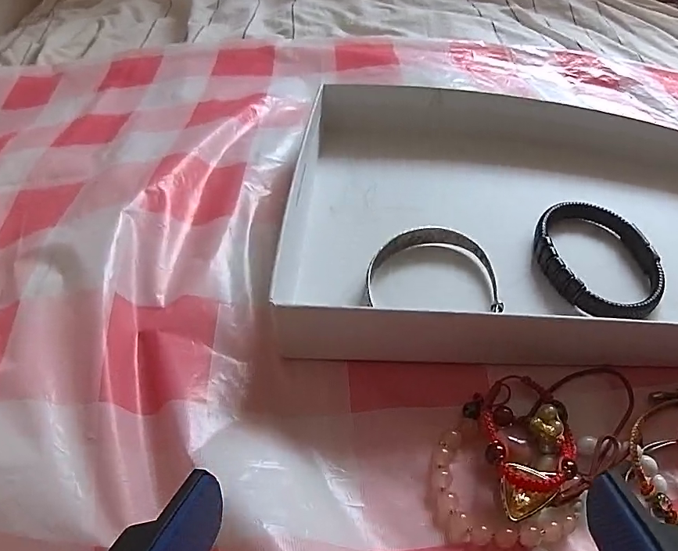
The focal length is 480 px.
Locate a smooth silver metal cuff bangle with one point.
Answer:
[433, 262]

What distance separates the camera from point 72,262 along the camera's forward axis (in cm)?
21.4

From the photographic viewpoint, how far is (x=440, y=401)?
181mm

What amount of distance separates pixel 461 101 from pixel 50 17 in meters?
0.668

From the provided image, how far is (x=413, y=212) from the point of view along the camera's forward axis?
25.8cm

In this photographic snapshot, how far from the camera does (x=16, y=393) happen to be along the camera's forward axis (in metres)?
0.168

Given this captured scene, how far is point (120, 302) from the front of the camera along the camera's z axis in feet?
0.666

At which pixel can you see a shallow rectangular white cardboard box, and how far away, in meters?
(545, 345), 0.180 meters

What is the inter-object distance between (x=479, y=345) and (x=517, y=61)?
14.49 inches

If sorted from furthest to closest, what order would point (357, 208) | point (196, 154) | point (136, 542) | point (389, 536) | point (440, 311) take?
point (196, 154) → point (357, 208) → point (440, 311) → point (389, 536) → point (136, 542)

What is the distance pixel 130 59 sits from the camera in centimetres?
43.4

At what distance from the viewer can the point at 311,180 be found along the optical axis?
0.894ft

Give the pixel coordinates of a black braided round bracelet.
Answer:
(600, 262)

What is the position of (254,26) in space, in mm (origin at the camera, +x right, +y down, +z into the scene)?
(-102, -284, 492)

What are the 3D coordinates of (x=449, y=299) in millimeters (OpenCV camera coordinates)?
(50, 11, 216)

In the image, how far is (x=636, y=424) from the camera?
0.161 meters

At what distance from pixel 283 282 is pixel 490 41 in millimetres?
430

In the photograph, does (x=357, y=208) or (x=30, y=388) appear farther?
(x=357, y=208)

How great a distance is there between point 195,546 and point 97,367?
11.4 cm

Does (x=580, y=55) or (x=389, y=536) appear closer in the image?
(x=389, y=536)
